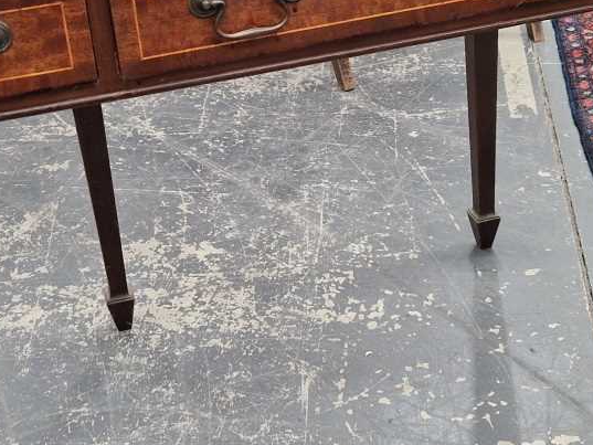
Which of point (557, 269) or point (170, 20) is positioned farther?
point (557, 269)

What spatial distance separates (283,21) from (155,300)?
1138 millimetres

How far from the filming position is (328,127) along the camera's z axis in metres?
3.01

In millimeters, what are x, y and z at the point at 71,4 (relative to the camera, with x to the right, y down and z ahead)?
(-244, -235, 1320)

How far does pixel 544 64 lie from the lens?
328 cm

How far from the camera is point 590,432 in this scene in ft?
6.64

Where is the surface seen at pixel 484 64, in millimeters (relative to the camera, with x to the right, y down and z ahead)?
(351, -295, 2274)

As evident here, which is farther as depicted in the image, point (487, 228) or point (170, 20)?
point (487, 228)

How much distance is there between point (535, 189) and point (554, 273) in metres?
0.32

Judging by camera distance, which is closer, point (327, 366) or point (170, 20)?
point (170, 20)

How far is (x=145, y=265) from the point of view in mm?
2545

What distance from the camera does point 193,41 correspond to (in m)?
1.38

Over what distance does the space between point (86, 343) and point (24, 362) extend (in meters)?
0.12

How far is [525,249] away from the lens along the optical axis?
2497 millimetres

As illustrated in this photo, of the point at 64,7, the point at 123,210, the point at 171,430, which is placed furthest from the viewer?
the point at 123,210

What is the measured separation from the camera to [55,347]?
232cm

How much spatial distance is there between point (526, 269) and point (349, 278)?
1.15 feet

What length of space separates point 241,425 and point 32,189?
100cm

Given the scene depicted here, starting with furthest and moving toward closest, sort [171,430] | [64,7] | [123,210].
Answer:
1. [123,210]
2. [171,430]
3. [64,7]

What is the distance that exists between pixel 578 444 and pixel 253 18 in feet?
3.23

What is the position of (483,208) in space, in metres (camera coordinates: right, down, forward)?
(0.37, -0.03, 2.46)

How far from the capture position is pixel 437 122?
2989mm

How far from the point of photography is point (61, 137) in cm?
308
